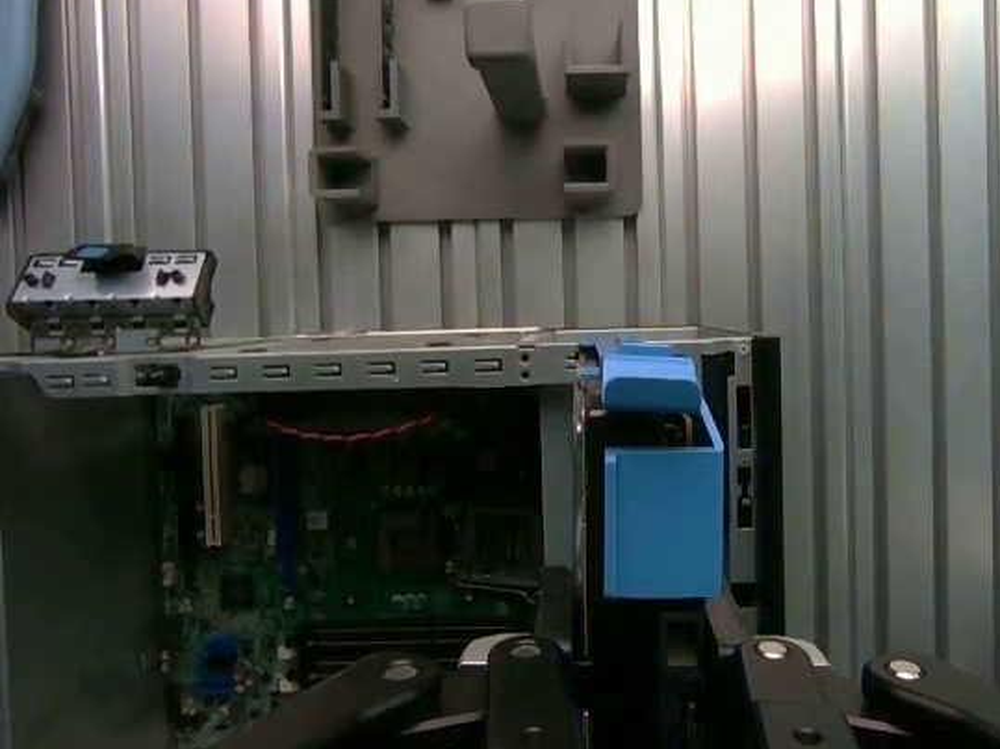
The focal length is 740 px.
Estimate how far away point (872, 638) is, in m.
0.482
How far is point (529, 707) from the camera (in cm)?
9.3
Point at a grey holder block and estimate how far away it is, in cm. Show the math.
Pixel: (501, 47)
Edge pixels: (476, 66), (534, 57)
Size in the image = √((534 - 476)² + (66 - 57)²) = 59 px
True size ≈ 2.8 cm
Depth = focal length · true size / size in the image = 740 · 2.8 / 59 = 35.1 cm
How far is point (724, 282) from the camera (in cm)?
47.8
